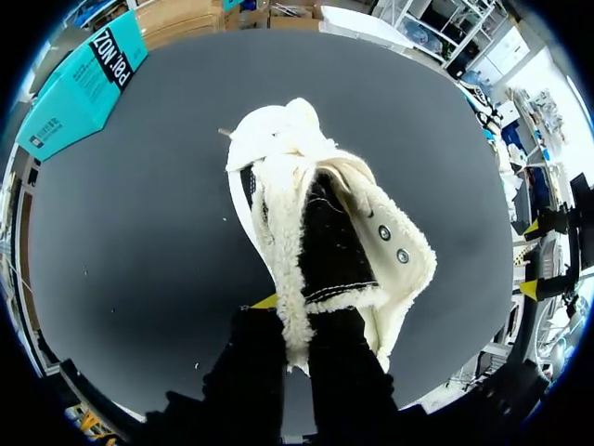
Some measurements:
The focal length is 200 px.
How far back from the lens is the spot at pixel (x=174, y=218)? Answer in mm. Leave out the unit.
168
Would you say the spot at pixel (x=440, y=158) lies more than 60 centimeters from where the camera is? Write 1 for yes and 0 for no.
0
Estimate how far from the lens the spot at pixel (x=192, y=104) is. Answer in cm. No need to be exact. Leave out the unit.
20
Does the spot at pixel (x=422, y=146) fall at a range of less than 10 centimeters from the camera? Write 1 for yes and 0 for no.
0
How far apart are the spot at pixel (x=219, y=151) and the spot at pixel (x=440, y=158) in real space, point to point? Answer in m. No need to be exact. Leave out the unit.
0.31
